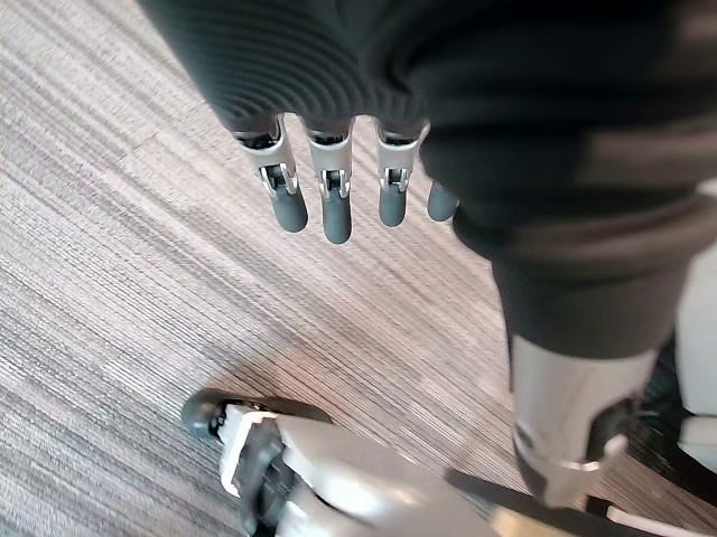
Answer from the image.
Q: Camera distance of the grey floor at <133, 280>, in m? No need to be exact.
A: 0.46 m or so.
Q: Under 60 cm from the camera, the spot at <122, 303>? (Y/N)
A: Y
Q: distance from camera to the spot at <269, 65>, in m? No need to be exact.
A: Approximately 0.07 m.
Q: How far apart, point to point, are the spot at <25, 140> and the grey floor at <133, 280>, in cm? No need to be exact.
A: It comes to 23 cm.
